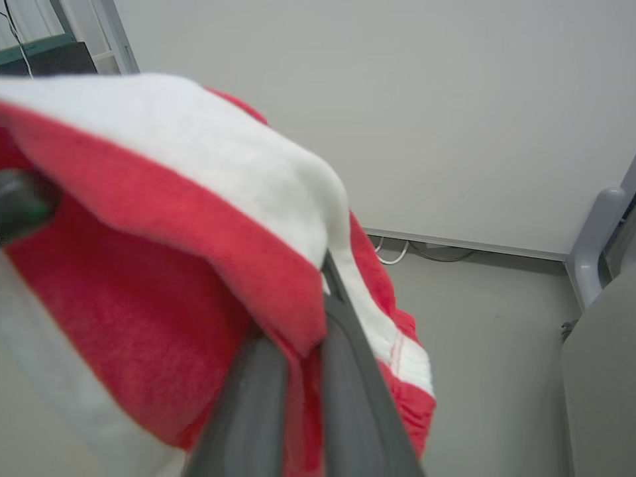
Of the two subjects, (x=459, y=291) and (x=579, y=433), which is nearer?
(x=579, y=433)

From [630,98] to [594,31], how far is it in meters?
0.118

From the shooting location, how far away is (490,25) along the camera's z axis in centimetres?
46.7

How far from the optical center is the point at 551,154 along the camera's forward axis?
55.4 centimetres

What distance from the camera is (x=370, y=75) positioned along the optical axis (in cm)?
56.6

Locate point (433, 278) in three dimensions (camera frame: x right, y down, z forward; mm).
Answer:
(267, 92, 757)

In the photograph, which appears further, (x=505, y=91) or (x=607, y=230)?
(x=607, y=230)

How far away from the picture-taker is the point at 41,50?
1.465 m

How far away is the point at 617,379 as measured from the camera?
0.322 m

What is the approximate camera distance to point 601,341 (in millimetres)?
370

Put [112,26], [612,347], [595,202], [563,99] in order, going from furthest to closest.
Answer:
[112,26], [595,202], [563,99], [612,347]

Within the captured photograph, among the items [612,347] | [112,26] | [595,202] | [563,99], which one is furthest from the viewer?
[112,26]

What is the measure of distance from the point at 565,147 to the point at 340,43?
0.418m

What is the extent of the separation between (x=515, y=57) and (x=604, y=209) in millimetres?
324

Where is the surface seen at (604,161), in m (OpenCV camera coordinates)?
(0.478, -0.129, 0.533)

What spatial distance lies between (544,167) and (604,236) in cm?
19.2

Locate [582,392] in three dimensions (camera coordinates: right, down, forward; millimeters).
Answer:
(314, 183, 379)

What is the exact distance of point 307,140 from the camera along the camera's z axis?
68.6 centimetres

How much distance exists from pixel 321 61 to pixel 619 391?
61.5 cm

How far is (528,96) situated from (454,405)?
1.692 feet

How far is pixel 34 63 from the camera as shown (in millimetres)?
1437

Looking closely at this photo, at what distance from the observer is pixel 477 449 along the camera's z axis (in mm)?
486

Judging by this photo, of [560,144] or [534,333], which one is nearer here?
[560,144]
